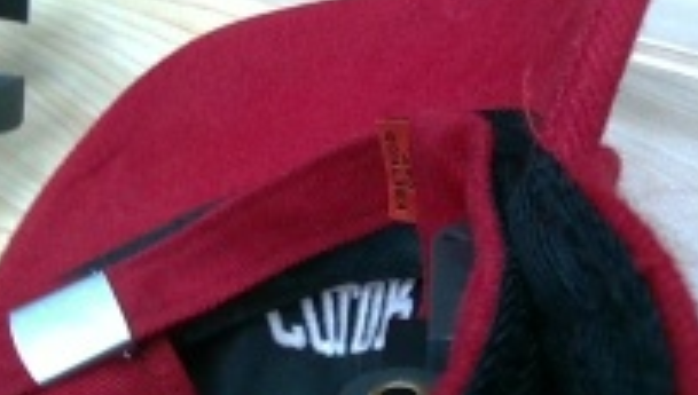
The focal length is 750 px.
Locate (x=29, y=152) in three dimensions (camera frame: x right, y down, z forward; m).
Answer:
(-0.124, -0.017, 0.317)

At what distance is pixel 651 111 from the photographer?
0.711ft

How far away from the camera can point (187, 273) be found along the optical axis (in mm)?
194

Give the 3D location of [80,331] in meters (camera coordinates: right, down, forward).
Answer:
(-0.066, 0.034, 0.198)

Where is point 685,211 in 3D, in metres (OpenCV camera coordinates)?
(0.091, 0.003, 0.191)

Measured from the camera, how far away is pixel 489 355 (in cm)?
7.7

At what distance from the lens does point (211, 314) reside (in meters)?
0.196

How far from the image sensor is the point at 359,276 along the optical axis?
185 millimetres

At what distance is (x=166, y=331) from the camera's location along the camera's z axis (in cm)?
19.7

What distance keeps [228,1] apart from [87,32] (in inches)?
2.74

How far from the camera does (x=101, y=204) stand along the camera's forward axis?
25.4 centimetres

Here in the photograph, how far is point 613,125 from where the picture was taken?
0.715 feet

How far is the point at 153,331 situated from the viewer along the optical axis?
195mm
